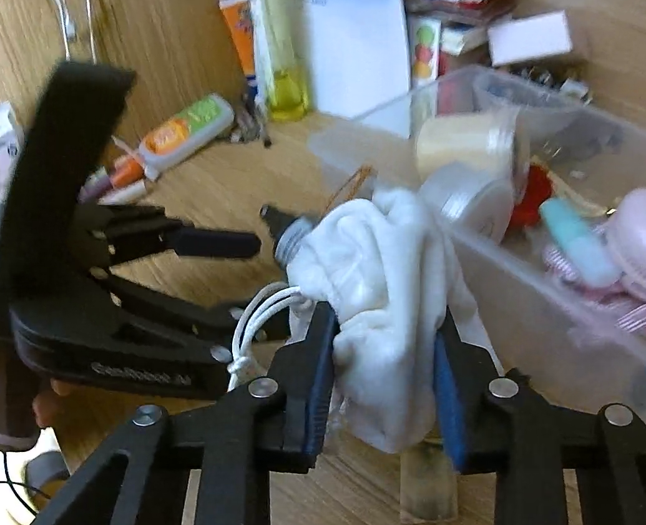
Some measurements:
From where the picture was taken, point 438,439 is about 15 centimetres away.
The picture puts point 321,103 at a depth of 39 centimetres.
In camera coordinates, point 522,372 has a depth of 17 centimetres.
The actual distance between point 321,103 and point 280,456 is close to 38 centimetres.
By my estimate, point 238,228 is 29 centimetres from the camera.
